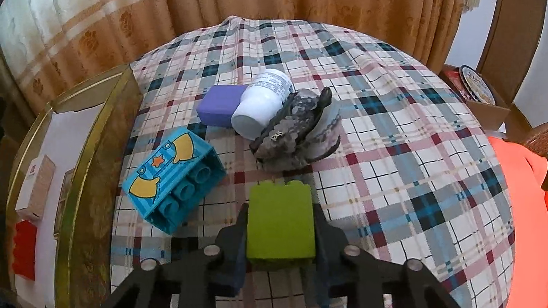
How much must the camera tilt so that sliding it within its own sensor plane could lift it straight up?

53°

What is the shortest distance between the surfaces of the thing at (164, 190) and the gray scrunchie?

2.2 centimetres

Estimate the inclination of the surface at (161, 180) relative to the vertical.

89°

